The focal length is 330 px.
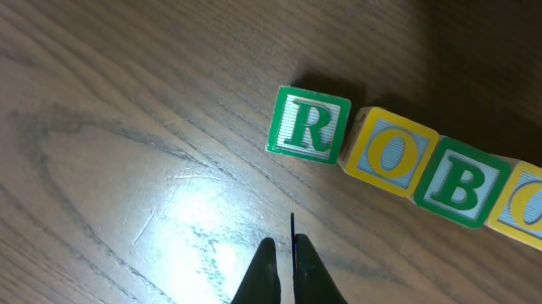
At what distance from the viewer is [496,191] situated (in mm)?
128

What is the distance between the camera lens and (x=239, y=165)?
169 mm

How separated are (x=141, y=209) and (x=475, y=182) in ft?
0.52

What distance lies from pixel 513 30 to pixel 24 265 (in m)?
0.28

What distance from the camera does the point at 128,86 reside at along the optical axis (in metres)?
0.17

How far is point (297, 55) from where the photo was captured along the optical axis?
0.16m

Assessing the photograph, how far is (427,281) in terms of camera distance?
165mm

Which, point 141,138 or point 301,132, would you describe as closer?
point 301,132

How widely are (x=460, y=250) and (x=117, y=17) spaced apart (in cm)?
21.0

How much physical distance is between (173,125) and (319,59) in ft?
0.27

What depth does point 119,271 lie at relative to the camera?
18.2 centimetres

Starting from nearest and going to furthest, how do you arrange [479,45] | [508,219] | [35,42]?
[508,219] → [479,45] → [35,42]

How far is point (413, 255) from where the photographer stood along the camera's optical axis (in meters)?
0.16

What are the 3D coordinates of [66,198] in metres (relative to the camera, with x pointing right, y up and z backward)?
(-0.112, -0.026, -0.181)

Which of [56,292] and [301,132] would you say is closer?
[301,132]

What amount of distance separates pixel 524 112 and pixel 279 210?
0.13 metres

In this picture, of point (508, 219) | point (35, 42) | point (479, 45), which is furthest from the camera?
point (35, 42)

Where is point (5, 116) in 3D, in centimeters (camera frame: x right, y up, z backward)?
(-14.5, 2.0, -17.9)

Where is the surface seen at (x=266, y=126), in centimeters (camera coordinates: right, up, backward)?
(-0.2, 1.3, -16.5)

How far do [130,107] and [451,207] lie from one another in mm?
159

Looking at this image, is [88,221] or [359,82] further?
[88,221]

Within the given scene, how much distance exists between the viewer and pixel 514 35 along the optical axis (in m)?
0.15

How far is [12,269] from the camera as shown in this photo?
0.619 feet
